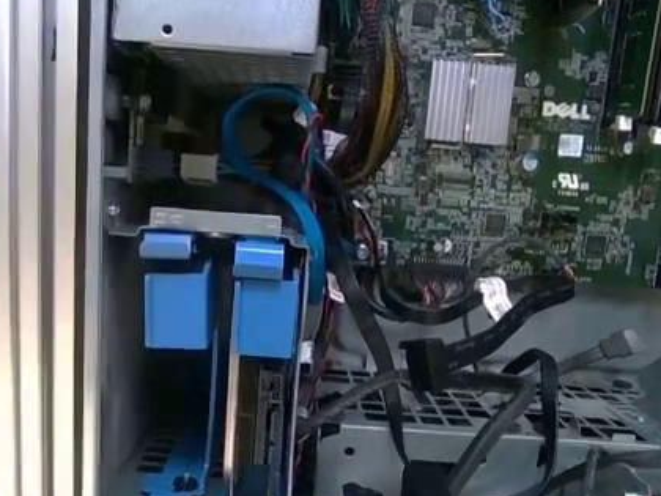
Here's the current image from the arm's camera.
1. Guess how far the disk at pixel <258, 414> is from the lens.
The camera sees the disk at pixel <258, 414> at a depth of 21.8 centimeters.
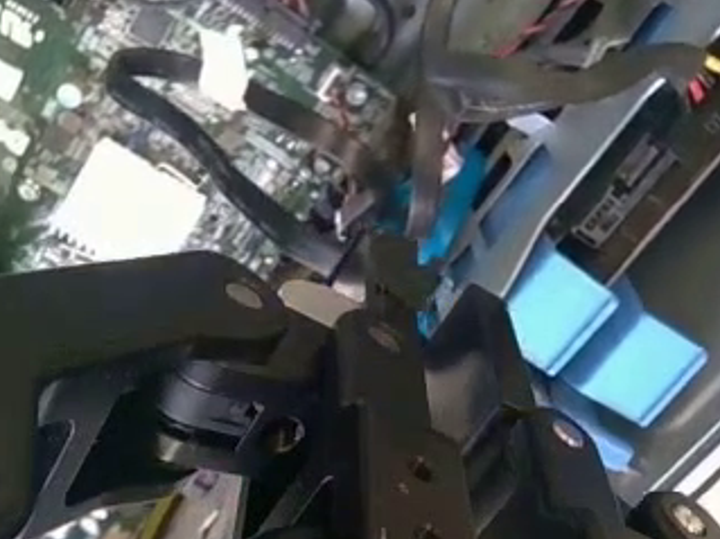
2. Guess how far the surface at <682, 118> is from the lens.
The camera sees the surface at <682, 118> at a depth of 19.2 centimeters.
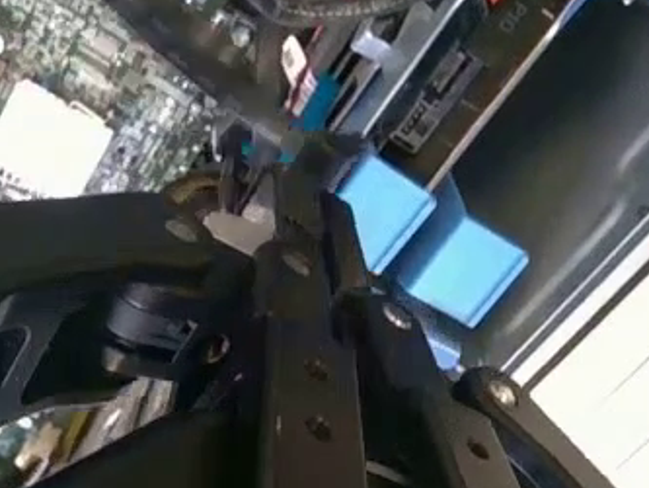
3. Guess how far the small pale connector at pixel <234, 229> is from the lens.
The camera sees the small pale connector at pixel <234, 229> at a depth of 12.4 centimeters.
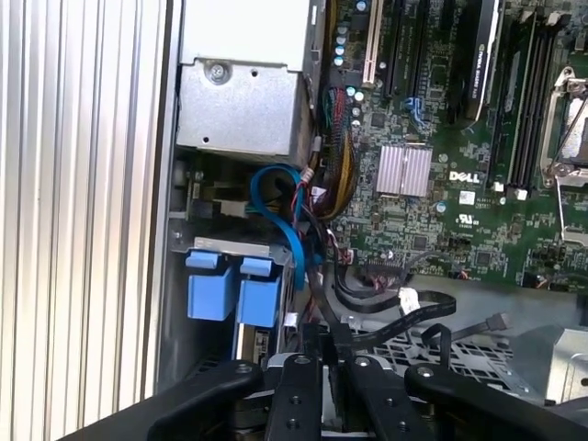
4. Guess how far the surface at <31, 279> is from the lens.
The camera sees the surface at <31, 279> at a depth of 39.3 centimeters.
